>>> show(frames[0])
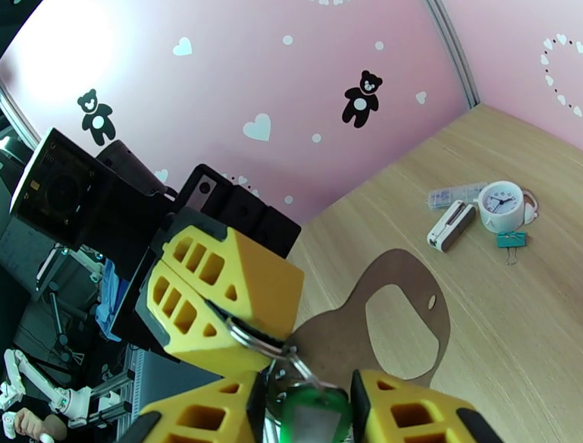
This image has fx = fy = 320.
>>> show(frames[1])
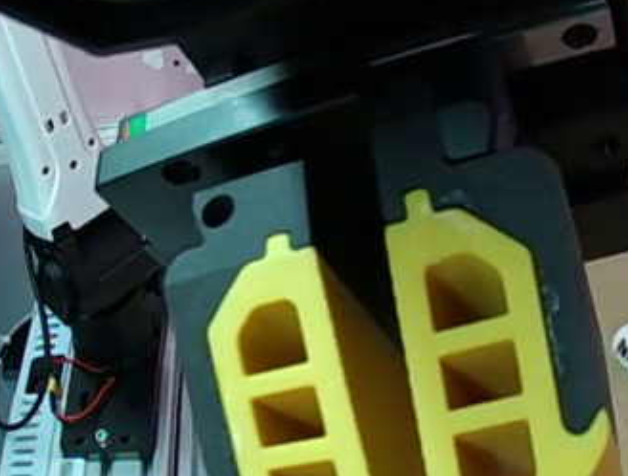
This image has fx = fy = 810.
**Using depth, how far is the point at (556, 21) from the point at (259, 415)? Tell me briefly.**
Close to 3.1 inches.

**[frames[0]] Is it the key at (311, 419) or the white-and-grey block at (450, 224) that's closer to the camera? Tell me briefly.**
It looks like the key is nearer.

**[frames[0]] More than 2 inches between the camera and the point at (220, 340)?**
yep

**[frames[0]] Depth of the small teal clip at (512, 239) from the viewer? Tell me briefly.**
Roughly 16.2 inches from the viewpoint.

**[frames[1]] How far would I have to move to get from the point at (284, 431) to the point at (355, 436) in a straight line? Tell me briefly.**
0.5 inches or so.

